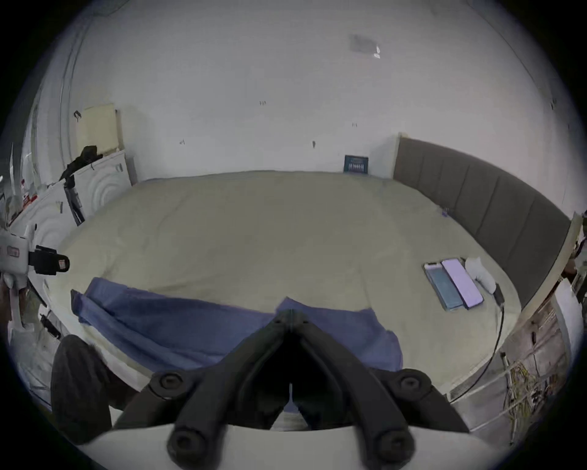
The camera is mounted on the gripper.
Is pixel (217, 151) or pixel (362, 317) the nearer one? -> pixel (362, 317)
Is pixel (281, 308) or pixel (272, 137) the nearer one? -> pixel (281, 308)
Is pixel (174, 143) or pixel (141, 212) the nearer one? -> pixel (141, 212)
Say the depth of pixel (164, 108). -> 82.6cm
